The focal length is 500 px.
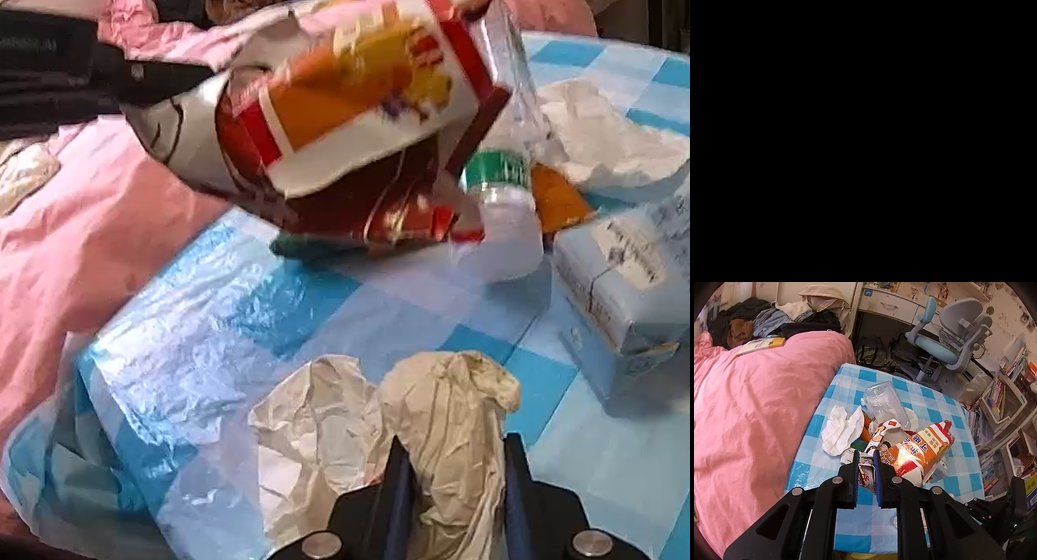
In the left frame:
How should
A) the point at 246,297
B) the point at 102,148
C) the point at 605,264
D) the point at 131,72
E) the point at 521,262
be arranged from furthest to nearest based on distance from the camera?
the point at 102,148, the point at 246,297, the point at 521,262, the point at 131,72, the point at 605,264

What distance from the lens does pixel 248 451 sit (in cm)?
18.9

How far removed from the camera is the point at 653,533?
0.11 meters

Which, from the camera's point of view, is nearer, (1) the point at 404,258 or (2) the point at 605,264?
(2) the point at 605,264

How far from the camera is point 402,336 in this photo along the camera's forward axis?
0.678 ft

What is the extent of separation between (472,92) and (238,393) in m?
0.15

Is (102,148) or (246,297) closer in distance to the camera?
(246,297)

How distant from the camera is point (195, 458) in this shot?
194 mm

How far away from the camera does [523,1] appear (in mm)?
490

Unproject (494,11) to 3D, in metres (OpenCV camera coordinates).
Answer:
(0.070, -0.144, 0.225)

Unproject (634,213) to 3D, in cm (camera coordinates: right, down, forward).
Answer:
(9.0, -2.3, 13.6)

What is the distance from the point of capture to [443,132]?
0.14 meters

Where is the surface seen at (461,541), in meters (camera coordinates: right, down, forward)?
(0.025, 0.059, 0.098)

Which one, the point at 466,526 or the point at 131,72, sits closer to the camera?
the point at 466,526

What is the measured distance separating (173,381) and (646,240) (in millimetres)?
214

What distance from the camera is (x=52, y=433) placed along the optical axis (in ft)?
0.86

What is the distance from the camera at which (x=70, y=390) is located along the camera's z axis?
0.929ft

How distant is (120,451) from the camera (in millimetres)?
218

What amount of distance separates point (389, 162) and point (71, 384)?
257 millimetres

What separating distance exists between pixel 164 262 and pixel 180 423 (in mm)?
145

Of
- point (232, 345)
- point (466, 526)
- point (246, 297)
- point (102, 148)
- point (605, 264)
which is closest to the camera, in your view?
point (466, 526)

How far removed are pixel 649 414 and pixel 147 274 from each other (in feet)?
0.99

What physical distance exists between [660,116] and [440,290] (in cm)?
20.8
